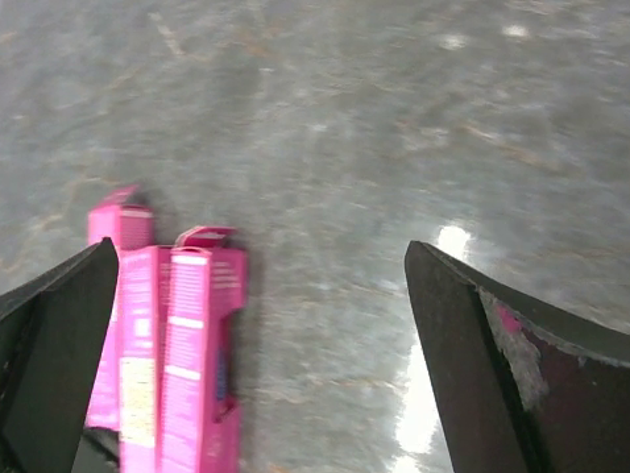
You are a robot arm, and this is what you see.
Give the horizontal offset in the image from the fingertips to the pink toothpaste box located at (200, 411).
Answer:
left 3.7 centimetres
How far must I push the gripper forward so the fingertips line up with the pink toothpaste box located at (200, 411)?
Answer:
1.2 centimetres
